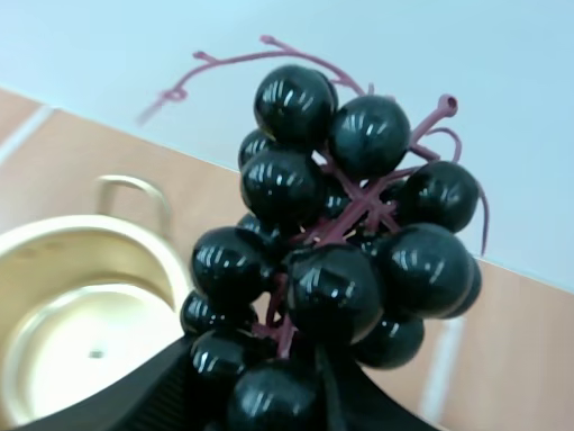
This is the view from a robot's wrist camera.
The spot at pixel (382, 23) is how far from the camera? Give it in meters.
Roughly 0.239m.

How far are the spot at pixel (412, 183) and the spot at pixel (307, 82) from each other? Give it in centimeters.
Roughly 3.9cm.

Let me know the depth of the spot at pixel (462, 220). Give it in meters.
Roughly 0.115m.

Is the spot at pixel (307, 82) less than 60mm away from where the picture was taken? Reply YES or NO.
NO.

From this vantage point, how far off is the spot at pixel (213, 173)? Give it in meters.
Roughly 0.419m.

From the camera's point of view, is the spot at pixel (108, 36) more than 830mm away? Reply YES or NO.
NO.

